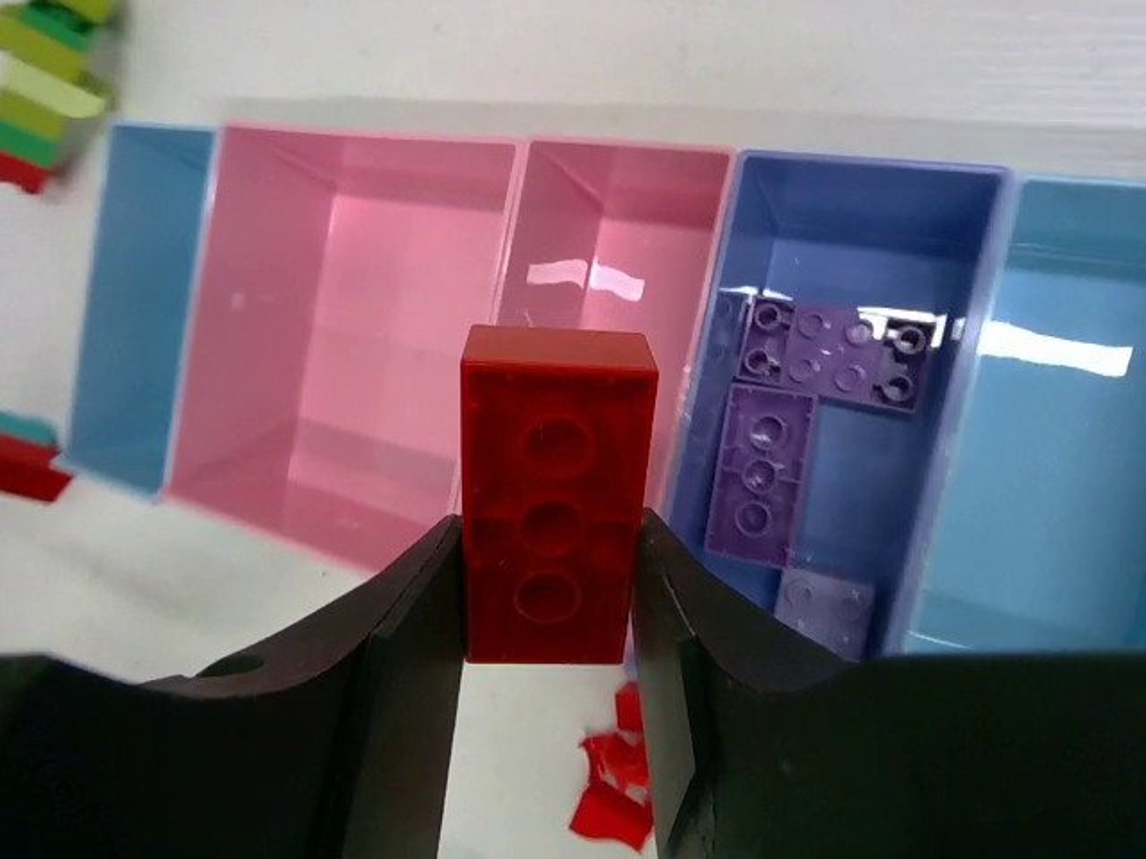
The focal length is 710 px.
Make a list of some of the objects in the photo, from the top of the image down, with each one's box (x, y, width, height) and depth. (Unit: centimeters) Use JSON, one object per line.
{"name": "light blue plastic bin", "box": [61, 123, 154, 371], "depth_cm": 35.1}
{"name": "pink plastic bin", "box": [168, 127, 353, 442], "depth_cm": 35.7}
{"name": "pink plastic bin", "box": [496, 140, 236, 366], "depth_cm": 30.2}
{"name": "dark blue plastic bin", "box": [668, 152, 344, 499], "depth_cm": 24.7}
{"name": "light blue plastic bin", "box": [904, 179, 242, 474], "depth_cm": 24.0}
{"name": "purple toy brick", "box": [736, 297, 59, 88], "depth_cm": 25.8}
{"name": "purple toy brick", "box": [783, 302, 100, 102], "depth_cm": 24.7}
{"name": "purple toy brick", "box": [870, 319, 65, 93], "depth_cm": 24.0}
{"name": "purple toy brick", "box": [704, 383, 113, 184], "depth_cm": 25.8}
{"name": "purple toy brick", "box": [774, 569, 100, 91], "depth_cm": 24.7}

